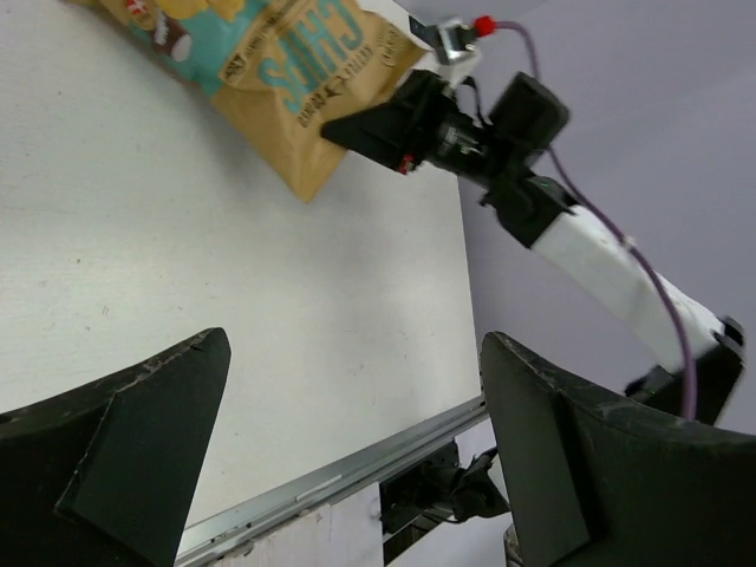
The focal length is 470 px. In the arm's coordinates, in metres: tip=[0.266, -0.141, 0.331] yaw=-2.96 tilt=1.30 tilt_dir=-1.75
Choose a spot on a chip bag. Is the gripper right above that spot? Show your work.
Chip bag: pixel (285, 65)
Spot straight below the gripper: (32, 371)
Offset right in the image ~ 0.121 m
Offset up in the image ~ 0.279 m
Image right, in the arm's axes = (cos(yaw), sin(yaw)) = (cos(-2.96), sin(-2.96)) = (-0.984, -0.181)
Image up, in the arm's axes = (-sin(yaw), cos(yaw)) = (0.181, -0.984)
Move = offset right * image right + offset up * image up = 0.121 * (-0.984, -0.181) + 0.279 * (0.181, -0.984) = (-0.069, -0.296) m
Goal = tip + move = (0.266, -0.141) + (-0.069, -0.296) = (0.197, -0.437) m
Length of the move = sqrt((-0.069)**2 + (-0.296)**2) = 0.304 m
Lined up (within 0.02 m)? 0.304 >= 0.02, so no
